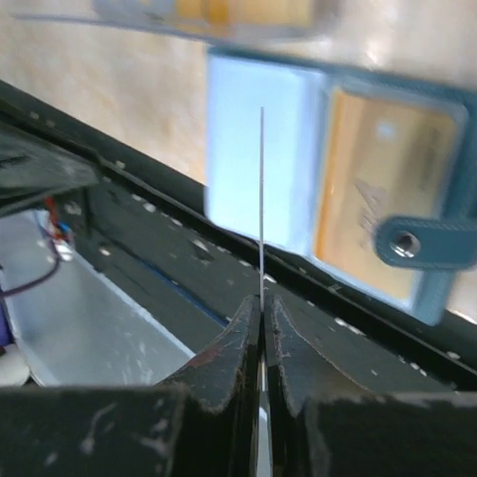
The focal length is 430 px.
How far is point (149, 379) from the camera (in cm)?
45.6
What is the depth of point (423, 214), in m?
0.180
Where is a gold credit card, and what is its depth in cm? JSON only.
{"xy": [391, 138], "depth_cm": 18.1}
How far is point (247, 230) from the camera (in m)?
0.253
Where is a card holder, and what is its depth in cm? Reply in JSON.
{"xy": [364, 119], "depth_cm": 18.6}
